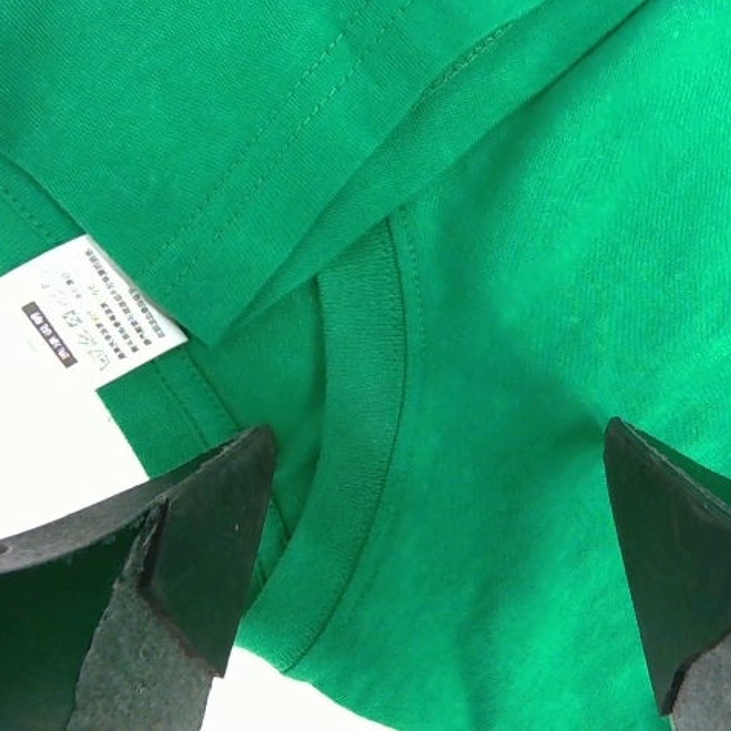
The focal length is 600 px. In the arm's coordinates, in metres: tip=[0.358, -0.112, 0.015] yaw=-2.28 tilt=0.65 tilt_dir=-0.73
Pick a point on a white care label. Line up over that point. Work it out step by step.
White care label: pixel (88, 320)
Going straight down, the gripper lands at: (436, 440)
Gap right in the image: about -0.079 m
Gap up in the image: about 0.031 m
Image right, in the arm's axes = (cos(yaw), sin(yaw)) = (cos(-2.28), sin(-2.28)) = (-0.651, -0.759)
Image up, in the arm's axes = (-sin(yaw), cos(yaw)) = (0.759, -0.651)
Move = gap right * image right + gap up * image up = -0.079 * (-0.651, -0.759) + 0.031 * (0.759, -0.651) = (0.075, 0.040) m
Goal = tip + move = (0.358, -0.112) + (0.075, 0.040) = (0.433, -0.072) m
Distance to move = sqrt(0.075^2 + 0.040^2) = 0.085 m
Already lined up (within 0.02 m)? 0.085 >= 0.02, so no
